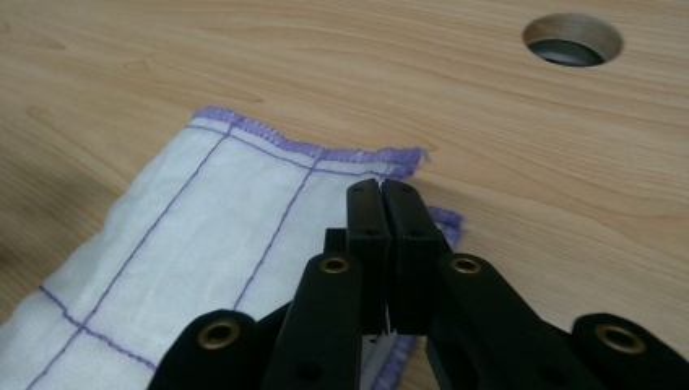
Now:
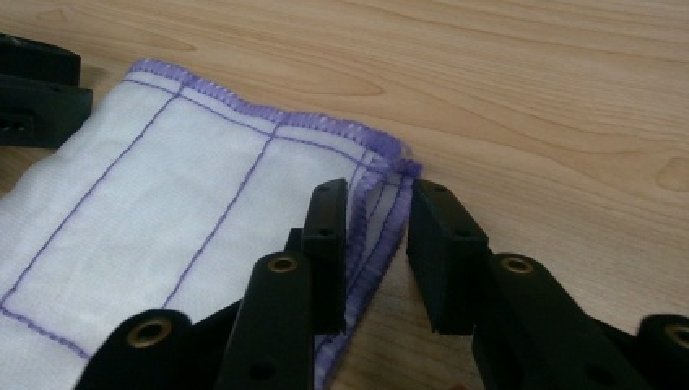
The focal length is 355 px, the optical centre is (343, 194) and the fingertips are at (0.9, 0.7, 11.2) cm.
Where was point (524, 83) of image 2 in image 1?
[565, 146]
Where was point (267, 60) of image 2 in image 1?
[327, 114]
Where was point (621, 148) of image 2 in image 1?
[660, 213]
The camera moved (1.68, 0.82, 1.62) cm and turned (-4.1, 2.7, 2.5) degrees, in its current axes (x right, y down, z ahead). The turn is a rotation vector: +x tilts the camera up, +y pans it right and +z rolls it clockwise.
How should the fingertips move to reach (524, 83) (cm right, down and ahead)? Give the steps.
Same point in image 1: (565, 146)
Lens distortion: small
With the camera's turn undone = (565, 146) rotated by (4.1, -2.7, -2.5) degrees = (542, 112)
Disparity in y = 112 − 83 = 29 px
Pixels from centre = 112 − 194 = -82 px
Depth = (focal length × move down − pixels from centre × move ahead) ÷ disparity = (355 × 0.82 − (-82) × 1.62) ÷ 29 = (291.1 − (-132.84)) ÷ 29 = 423.94 ÷ 29 = 14.6 cm
Right of the camera = (x − centre x) × depth ÷ focal length = (524 − 343) × 14.6 ÷ 355 = 7.4 cm
Down from the camera = (y − centre y) × depth ÷ focal length = (83 − 194) × 14.6 ÷ 355 = -4.6 cm
From the fingertips = (right, down, depth) − fingertips = (7.4, -4.6, 14.6) − (0.9, 0.7, 11.2) = (6.5, -5.3, 3.4) cm
Would the fingertips close on that exact spot? no
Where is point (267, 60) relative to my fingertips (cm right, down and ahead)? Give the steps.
Same point in image 1: (327, 114)
Lens distortion: small
With the camera's turn undone = (327, 114) rotated by (4.1, -2.7, -2.5) degrees = (306, 88)
Disparity in x = 306 − 267 = 39 px
Pixels from centre = 306 − 343 = -37 px
Depth = (focal length × move right − pixels from centre × move ahead) ÷ disparity = (355 × 1.68 − (-37) × 1.62) ÷ 39 = (596.4 − (-59.94)) ÷ 39 = 656.34 ÷ 39 = 16.8 cm
Right of the camera = (x − centre x) × depth ÷ focal length = (267 − 343) × 16.8 ÷ 355 = -3.6 cm
Down from the camera = (y − centre y) × depth ÷ focal length = (60 − 194) × 16.8 ÷ 355 = -6.3 cm
From the fingertips = (right, down, depth) − fingertips = (-3.6, -6.3, 16.8) − (0.9, 0.7, 11.2) = (-4.5, -7.0, 5.6) cm
Would the fingertips close on that exact spot? no
